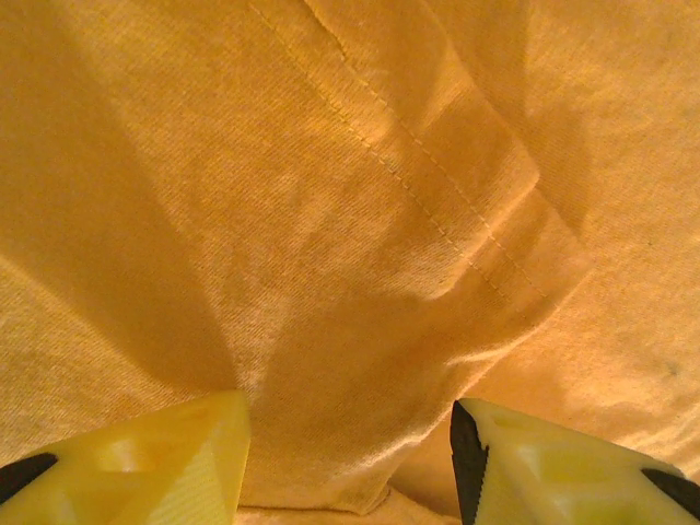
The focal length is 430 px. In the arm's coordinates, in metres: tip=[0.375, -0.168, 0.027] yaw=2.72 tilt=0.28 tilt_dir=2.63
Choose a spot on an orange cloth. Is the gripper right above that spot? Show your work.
Orange cloth: pixel (329, 219)
Where the gripper would land: (340, 396)
Gap right in the picture ≈ 0.000 m
Gap up in the picture ≈ 0.044 m
Picture right, in the arm's axes = (cos(yaw), sin(yaw)) = (cos(2.72), sin(2.72)) = (-0.912, 0.409)
Picture up, in the arm's axes = (-sin(yaw), cos(yaw)) = (-0.409, -0.912)
Move = gap right × picture right + gap up × picture up = 0.000 × (-0.912, 0.409) + 0.044 × (-0.409, -0.912) = (-0.018, -0.040) m
Target = tip + move = (0.375, -0.168) + (-0.018, -0.040) = (0.357, -0.208) m
Length of the move = √((-0.018)² + (-0.040)²) = 0.044 m
Lined up (within 0.02 m)? 0.044 ≥ 0.02, so no
